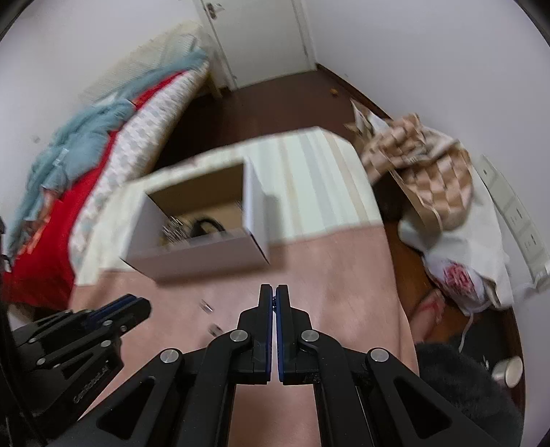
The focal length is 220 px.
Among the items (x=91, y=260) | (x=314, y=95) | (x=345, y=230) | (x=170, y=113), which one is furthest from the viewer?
(x=314, y=95)

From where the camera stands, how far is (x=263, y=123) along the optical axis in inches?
54.46

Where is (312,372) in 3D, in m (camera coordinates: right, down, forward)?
(0.013, 0.049, 0.061)

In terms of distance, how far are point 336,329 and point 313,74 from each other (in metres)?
2.33

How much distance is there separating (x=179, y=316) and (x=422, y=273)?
0.69m

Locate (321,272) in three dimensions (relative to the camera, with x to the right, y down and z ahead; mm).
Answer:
(52, 54, 241)

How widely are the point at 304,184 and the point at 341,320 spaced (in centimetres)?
19.7

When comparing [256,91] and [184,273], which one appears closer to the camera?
[184,273]

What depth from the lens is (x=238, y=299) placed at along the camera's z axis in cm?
24.5

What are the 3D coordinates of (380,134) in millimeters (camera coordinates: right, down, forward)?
(353, -302, 649)

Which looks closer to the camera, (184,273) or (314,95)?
(184,273)

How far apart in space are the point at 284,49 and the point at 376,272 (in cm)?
233.0

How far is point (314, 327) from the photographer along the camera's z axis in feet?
0.68

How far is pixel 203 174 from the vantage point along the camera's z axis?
293 mm

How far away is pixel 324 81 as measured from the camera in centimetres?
167.4

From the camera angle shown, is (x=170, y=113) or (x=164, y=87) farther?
(x=164, y=87)

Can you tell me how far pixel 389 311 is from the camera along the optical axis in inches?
7.70

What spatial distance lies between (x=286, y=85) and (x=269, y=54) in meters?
0.46

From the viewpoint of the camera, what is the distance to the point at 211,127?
5.099 feet

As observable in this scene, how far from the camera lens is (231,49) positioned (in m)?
1.65

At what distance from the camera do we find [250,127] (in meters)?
1.40

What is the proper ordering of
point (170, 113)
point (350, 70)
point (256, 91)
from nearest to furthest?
point (170, 113)
point (350, 70)
point (256, 91)

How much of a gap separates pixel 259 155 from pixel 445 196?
1.714 feet
